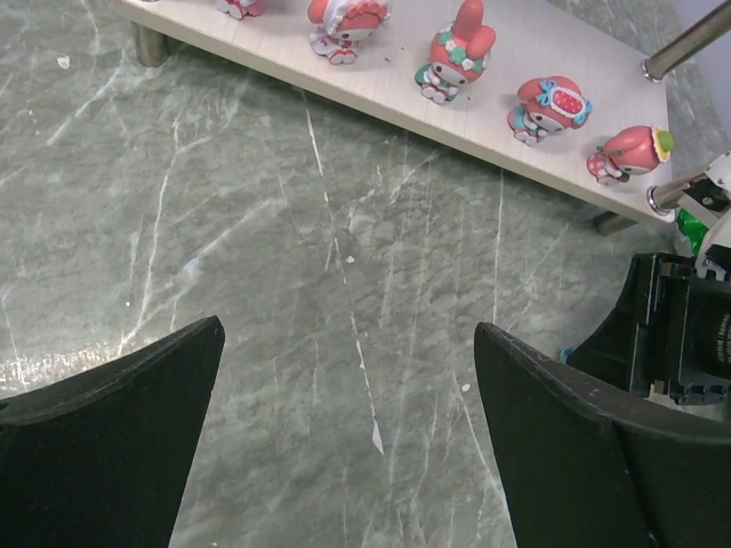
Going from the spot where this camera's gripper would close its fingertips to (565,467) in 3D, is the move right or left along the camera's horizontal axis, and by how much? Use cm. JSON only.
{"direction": "right", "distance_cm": 4.3}

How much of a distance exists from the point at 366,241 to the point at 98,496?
30.5cm

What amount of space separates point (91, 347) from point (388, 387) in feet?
0.69

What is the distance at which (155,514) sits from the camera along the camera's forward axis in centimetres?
10.5

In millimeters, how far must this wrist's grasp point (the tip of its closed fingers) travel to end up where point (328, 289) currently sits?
205

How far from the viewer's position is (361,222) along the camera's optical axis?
14.92 inches

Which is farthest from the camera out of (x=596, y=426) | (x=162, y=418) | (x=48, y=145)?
(x=48, y=145)

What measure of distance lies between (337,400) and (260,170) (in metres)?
0.19

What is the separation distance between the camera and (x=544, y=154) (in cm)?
38.2

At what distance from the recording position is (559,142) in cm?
39.3

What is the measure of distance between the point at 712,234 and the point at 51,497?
366mm

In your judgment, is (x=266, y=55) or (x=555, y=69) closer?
(x=266, y=55)

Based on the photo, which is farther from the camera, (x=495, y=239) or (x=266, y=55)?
(x=495, y=239)

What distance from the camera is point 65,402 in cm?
7.9

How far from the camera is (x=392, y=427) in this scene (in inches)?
13.46

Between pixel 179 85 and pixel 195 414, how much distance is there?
0.31m

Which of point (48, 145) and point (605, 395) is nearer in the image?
point (605, 395)

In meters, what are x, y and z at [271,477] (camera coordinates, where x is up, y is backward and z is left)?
(-0.137, -0.304, 0.063)

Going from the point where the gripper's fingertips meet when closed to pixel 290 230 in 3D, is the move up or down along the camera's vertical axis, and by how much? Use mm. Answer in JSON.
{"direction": "up", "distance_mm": 55}

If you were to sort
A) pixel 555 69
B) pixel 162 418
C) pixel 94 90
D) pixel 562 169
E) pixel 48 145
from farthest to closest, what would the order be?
pixel 555 69 > pixel 562 169 > pixel 94 90 > pixel 48 145 > pixel 162 418

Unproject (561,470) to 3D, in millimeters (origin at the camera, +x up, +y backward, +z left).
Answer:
(-36, -82, -37)

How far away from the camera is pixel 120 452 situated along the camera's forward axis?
90 millimetres

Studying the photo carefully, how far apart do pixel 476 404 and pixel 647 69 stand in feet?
1.30

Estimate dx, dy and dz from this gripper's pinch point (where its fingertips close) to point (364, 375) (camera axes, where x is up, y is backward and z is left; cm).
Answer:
(-5.8, -19.6, -0.7)

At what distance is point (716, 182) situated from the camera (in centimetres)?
29.8

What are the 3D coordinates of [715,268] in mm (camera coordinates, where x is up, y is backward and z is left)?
(5, -296, -235)

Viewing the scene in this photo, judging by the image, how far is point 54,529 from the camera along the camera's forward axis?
2.89 inches
